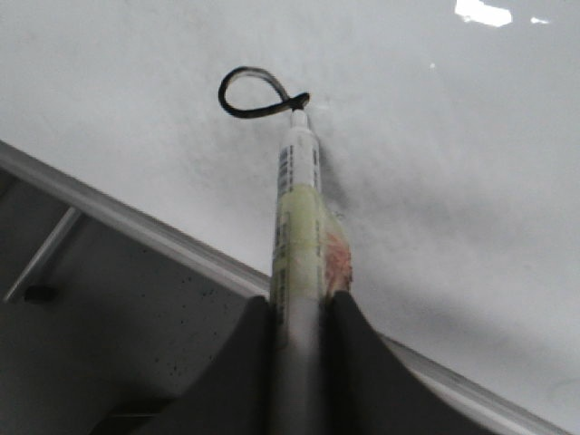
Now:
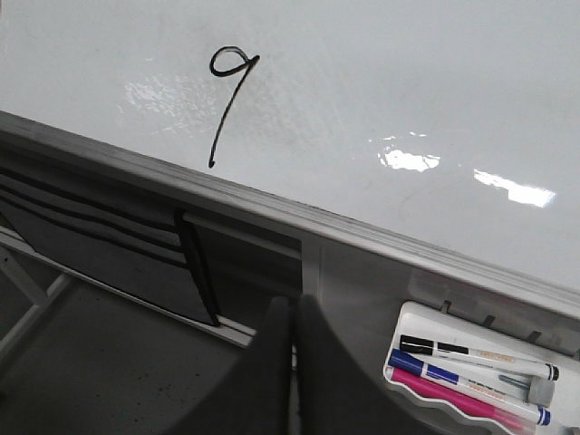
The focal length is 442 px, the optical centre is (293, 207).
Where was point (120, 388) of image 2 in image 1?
[165, 290]
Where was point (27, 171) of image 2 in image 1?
hidden
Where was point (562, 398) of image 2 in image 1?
out of view
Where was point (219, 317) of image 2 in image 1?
hidden
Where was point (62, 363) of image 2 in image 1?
[107, 261]
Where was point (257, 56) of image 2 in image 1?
[306, 95]
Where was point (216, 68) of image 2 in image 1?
[229, 101]
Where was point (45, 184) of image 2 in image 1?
hidden
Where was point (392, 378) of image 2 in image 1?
out of view
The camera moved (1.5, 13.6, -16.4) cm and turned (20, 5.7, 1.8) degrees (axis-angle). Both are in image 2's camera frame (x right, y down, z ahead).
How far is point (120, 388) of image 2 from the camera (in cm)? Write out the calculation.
Same point in image 1: (165, 290)
Lens distortion: small
Without the rotation = (165, 290) rotated by (-20, -5.7, -1.8) degrees = (98, 482)
Disparity in y = 482 - 388 = 94 px
Pixels from centre = 482 - 207 = 275 px
Depth = (focal length · move down - pixels from centre · move ahead) / disparity = (442 · 13.6 - 275 · (-16.4)) / 94 = (6011.2 - (-4510)) / 94 = 10521.2 / 94 = 111.9 cm
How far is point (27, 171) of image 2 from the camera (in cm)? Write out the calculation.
Same point in image 1: hidden, so can't triangulate
Estimated depth ≈ 57.4 cm
